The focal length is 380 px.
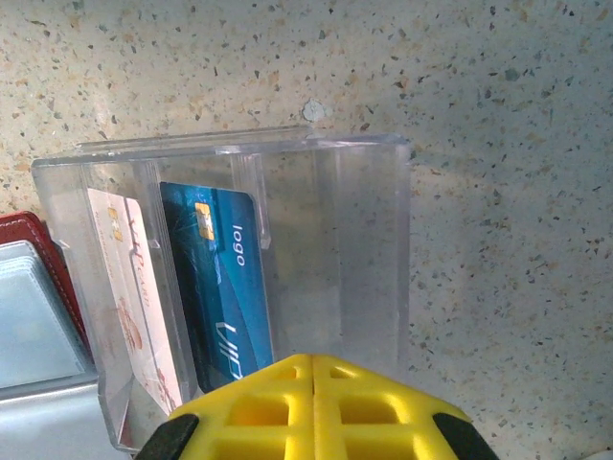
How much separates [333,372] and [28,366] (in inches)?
6.22

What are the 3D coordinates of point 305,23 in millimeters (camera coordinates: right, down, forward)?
(-1, -73, 130)

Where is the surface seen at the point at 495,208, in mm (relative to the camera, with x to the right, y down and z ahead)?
(73, -10, 146)

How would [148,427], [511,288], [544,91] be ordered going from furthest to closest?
[148,427] → [511,288] → [544,91]

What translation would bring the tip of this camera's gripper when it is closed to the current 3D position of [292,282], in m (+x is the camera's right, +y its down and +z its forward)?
(-0.008, -0.014, 0.065)

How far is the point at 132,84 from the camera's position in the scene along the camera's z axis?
0.138m

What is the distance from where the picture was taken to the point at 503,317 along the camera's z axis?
160 millimetres

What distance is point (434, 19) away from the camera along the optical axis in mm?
128

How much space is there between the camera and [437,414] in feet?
0.203

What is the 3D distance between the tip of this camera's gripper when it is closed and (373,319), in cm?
7.4

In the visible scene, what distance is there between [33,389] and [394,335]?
0.547ft

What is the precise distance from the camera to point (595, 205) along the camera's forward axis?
144 mm

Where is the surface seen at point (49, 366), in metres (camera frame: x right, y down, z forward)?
(-0.115, 0.059, 0.165)

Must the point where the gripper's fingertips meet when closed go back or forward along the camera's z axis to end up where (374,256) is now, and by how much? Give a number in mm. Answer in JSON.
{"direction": "forward", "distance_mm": 60}

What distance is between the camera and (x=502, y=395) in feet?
0.562

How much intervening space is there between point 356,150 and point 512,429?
0.152 meters

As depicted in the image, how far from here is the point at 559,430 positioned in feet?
0.577

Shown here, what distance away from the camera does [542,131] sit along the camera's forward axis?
0.449ft

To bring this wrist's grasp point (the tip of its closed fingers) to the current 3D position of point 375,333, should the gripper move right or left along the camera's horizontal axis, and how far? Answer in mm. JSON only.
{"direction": "right", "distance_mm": 28}

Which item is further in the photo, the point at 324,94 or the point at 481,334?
the point at 481,334

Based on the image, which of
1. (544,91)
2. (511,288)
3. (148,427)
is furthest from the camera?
(148,427)

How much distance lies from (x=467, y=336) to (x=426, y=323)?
0.020 m

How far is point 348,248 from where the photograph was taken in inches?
6.00

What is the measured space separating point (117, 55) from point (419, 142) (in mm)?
115

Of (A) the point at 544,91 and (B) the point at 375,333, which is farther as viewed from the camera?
(B) the point at 375,333
